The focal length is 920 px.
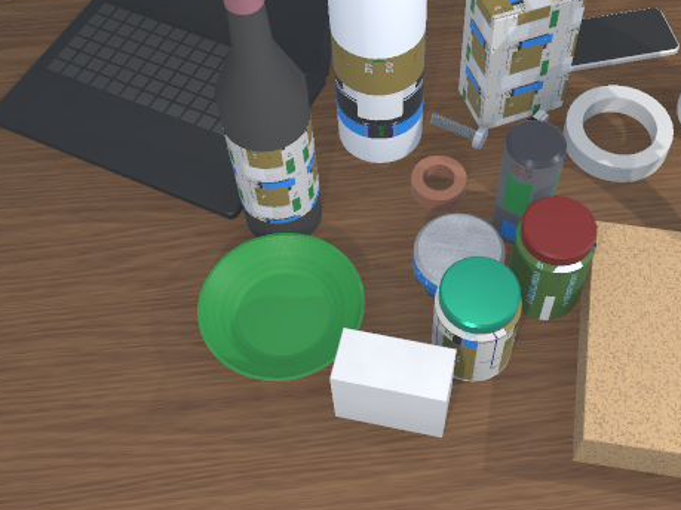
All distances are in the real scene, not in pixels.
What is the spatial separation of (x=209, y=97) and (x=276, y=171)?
0.23m

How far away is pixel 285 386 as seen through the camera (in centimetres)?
82.3

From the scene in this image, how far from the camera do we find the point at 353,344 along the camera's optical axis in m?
0.75

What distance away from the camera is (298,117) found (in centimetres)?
75.7

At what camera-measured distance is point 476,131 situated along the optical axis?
3.053 feet

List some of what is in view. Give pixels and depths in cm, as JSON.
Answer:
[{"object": "plate", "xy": [279, 306], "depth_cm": 86.0}, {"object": "bottle", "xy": [377, 22], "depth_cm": 77.4}, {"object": "box", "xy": [675, 358], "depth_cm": 75.7}]

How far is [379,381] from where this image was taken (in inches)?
28.75

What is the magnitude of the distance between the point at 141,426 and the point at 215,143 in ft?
0.99

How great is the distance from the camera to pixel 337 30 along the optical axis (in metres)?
0.81

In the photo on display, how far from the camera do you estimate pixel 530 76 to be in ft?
2.98

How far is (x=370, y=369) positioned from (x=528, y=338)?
7.01 inches

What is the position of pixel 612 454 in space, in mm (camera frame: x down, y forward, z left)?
(163, 744, -221)

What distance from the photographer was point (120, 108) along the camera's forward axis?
0.98 meters

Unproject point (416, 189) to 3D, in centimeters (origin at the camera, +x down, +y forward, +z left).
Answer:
(-6.5, 90.2, -7.5)

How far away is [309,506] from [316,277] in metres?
0.21
